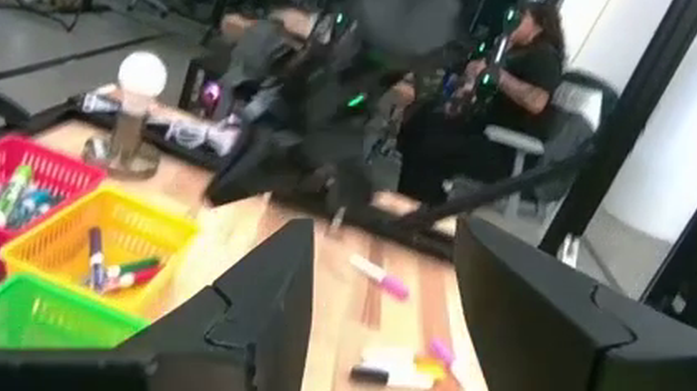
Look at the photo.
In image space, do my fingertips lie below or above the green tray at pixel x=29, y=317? In the picture, the fingertips are above the green tray at pixel x=29, y=317.
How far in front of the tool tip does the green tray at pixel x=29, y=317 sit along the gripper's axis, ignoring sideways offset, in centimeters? About 22.9 cm along the axis.
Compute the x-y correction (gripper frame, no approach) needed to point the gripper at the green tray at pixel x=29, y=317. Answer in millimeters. Shift 239 mm left and 193 mm down.
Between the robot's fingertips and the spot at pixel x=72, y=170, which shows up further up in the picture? In the picture, the spot at pixel x=72, y=170 appears further up.
